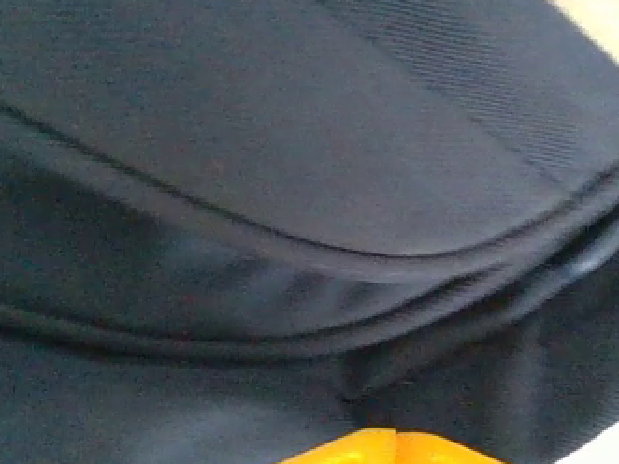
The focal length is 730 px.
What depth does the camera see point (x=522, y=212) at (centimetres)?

13.1 cm or so.

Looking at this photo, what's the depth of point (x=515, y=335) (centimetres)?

16.9 cm from the camera.

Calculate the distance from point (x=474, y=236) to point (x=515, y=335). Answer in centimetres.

4.5 cm or so.

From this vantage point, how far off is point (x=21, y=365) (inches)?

Maybe 5.6 in.

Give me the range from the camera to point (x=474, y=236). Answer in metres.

0.135 m.

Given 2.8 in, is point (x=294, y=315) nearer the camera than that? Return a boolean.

False

